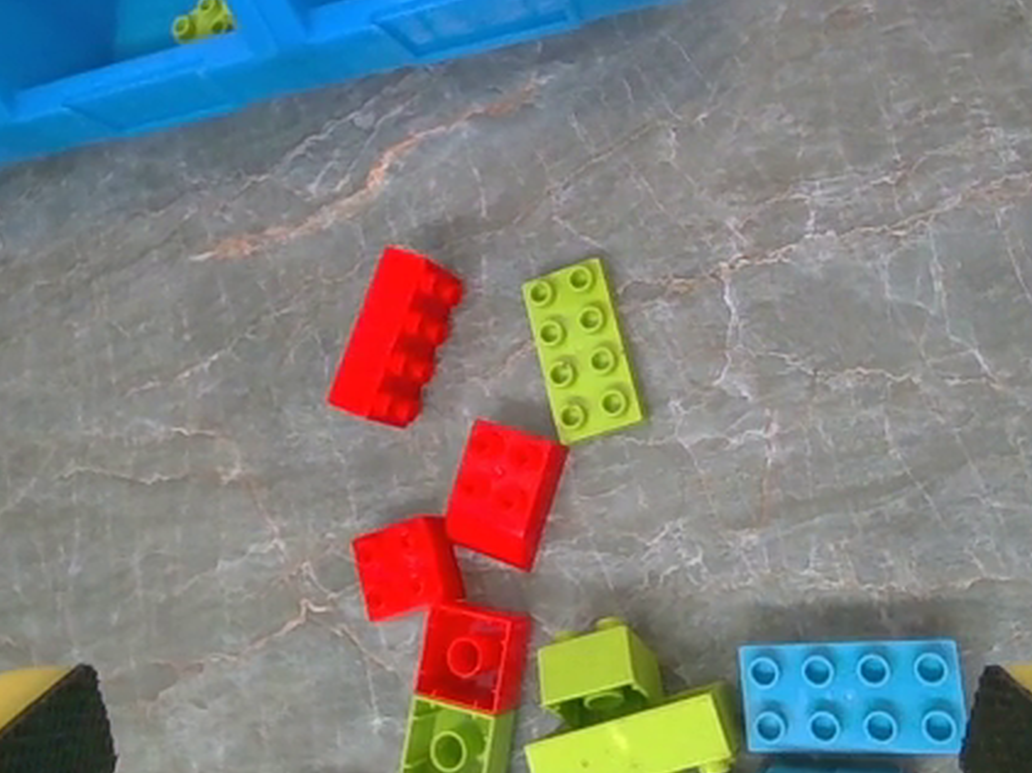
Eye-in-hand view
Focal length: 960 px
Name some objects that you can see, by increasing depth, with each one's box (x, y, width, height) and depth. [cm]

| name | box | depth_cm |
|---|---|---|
| blue toy brick | [739, 638, 227, 118] | 28.1 |
| green toy brick | [538, 619, 125, 110] | 29.9 |
| red toy brick | [416, 604, 115, 110] | 33.6 |
| red toy brick | [445, 421, 122, 149] | 34.1 |
| green toy brick | [523, 257, 120, 188] | 34.6 |
| red toy brick | [352, 516, 113, 105] | 34.6 |
| red toy brick | [328, 247, 134, 181] | 35.3 |

